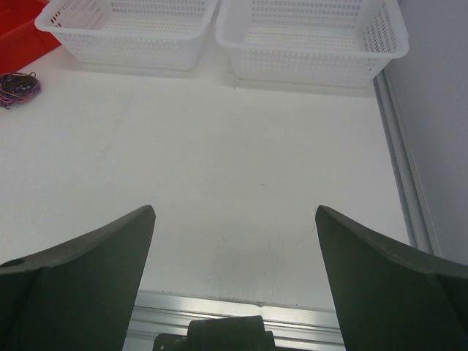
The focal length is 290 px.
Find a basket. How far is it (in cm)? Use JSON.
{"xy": [316, 42], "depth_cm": 67.7}
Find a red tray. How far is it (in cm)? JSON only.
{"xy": [23, 44], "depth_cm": 62.6}
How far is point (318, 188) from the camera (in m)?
0.469
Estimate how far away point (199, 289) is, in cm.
38.8
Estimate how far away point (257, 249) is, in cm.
41.5
